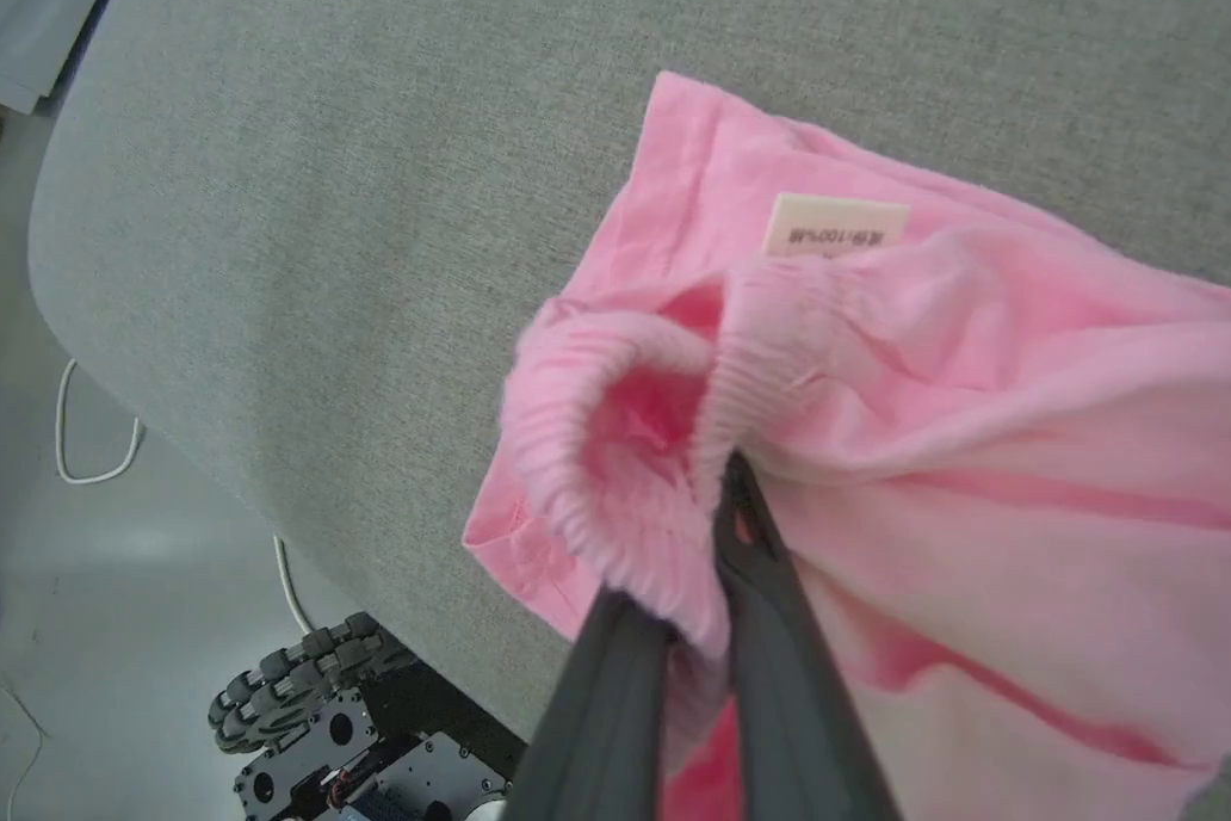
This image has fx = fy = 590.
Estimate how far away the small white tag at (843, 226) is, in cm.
15.4
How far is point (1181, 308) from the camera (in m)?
0.137
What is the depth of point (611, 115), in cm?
19.7
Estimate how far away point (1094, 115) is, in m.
0.152
